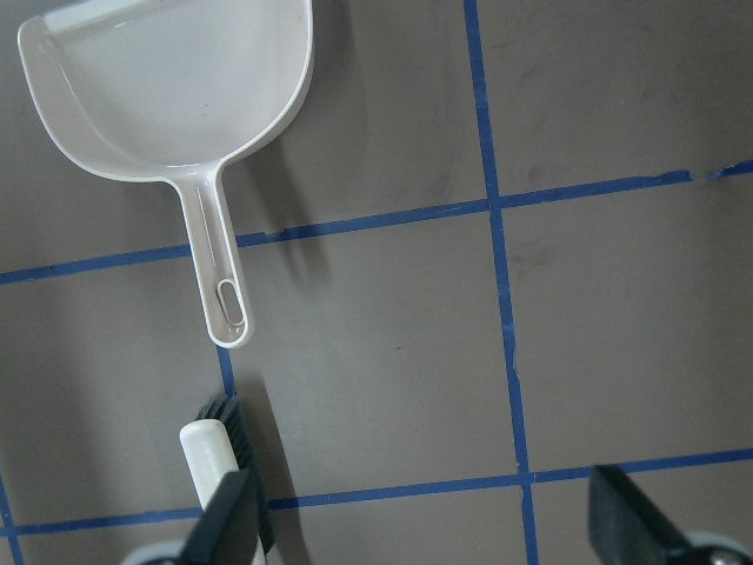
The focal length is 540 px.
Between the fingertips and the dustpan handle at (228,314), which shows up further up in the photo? the dustpan handle at (228,314)
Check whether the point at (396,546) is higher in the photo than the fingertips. no
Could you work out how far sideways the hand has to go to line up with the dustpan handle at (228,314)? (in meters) 0.117 to the left
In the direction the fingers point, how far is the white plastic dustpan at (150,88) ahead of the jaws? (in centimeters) 30.0
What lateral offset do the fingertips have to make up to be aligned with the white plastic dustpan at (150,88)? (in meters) 0.199 to the left
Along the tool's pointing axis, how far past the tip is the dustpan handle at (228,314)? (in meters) 0.221
